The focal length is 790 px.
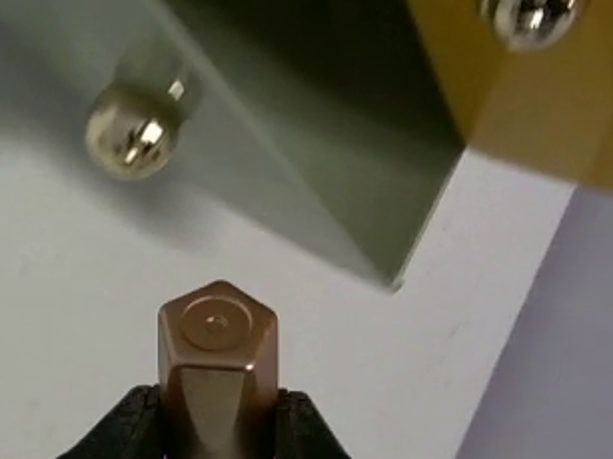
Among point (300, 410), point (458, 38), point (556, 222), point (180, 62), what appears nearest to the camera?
point (300, 410)

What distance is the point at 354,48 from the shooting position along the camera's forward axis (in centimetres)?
27.7

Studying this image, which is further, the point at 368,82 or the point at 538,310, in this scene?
the point at 538,310

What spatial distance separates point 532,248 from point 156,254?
0.515 m

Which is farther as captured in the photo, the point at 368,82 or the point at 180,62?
the point at 368,82

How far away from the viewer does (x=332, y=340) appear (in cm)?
46.0

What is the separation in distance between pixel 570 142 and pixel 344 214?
7.5 cm

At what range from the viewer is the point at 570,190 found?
31.18 inches

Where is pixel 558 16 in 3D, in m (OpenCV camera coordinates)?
(0.050, -0.042, 0.165)

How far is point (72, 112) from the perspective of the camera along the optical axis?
252 mm

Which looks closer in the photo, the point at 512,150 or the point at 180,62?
the point at 180,62

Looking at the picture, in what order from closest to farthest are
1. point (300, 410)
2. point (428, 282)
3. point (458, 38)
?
1. point (300, 410)
2. point (458, 38)
3. point (428, 282)

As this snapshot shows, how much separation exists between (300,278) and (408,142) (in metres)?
0.144

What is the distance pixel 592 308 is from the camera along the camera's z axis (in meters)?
0.803

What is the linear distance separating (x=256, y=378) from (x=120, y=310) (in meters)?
0.182

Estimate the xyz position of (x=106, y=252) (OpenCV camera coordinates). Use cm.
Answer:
(-7.3, 0.9, 28.4)

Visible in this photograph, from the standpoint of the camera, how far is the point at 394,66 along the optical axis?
274 mm

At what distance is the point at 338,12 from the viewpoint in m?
0.274

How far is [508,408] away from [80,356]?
24.06 inches

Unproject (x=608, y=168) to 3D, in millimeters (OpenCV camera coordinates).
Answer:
(87, -17, 237)

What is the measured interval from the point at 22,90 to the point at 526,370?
26.82 inches

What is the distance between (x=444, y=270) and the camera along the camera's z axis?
572 mm

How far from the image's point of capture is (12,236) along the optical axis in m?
0.246
